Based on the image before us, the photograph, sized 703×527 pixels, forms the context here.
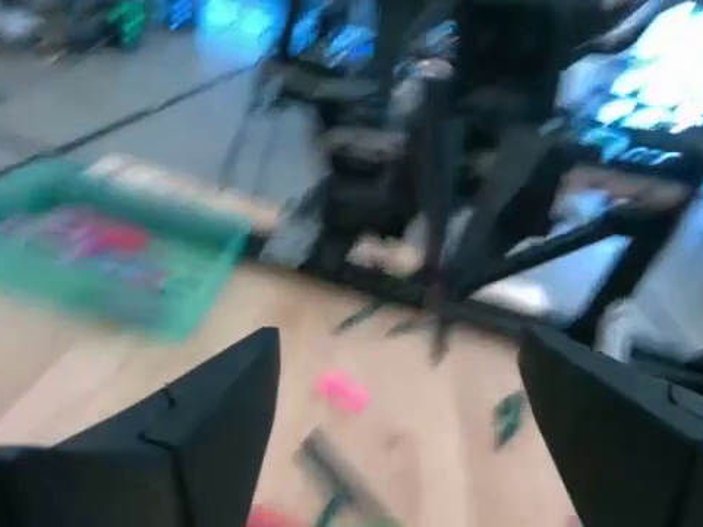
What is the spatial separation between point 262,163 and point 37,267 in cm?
299.7

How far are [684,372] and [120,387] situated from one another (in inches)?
29.18

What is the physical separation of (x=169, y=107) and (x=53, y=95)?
0.78m

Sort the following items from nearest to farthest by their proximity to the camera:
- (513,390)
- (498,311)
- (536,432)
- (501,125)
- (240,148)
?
(501,125), (536,432), (513,390), (498,311), (240,148)

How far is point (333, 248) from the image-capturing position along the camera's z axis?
62.5cm

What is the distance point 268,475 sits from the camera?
1.239 ft

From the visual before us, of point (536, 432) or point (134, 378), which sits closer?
point (134, 378)

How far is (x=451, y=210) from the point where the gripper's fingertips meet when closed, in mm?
106

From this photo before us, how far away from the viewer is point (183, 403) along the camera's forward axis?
0.07m

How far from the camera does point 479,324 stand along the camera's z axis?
0.65m

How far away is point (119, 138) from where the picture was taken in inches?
119.35

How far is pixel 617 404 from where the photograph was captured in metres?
0.07

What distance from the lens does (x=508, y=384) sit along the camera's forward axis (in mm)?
568

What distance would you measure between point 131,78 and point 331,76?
3811 millimetres

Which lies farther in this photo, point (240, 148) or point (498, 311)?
point (240, 148)

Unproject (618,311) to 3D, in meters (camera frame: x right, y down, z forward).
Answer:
(0.346, 0.062, 0.604)

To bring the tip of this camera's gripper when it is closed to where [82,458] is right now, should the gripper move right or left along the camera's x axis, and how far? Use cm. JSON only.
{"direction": "left", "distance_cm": 3.6}

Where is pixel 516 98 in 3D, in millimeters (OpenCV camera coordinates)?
(79, -79, 226)

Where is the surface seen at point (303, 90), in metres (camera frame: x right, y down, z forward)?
(-0.101, -0.369, 1.011)

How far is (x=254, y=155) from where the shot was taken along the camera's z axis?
11.207 ft

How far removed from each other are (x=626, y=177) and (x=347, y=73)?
0.89 metres

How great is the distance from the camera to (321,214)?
607mm

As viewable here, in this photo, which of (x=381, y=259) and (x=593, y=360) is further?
(x=381, y=259)

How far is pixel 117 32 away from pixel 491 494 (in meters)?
5.52

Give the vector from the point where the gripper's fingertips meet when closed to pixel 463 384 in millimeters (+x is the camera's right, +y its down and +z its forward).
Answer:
(117, 120, 435)

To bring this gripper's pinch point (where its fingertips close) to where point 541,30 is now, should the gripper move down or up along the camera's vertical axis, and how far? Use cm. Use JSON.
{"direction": "up", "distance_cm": 12.1}

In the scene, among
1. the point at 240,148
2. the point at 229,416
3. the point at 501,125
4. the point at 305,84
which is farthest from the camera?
the point at 240,148
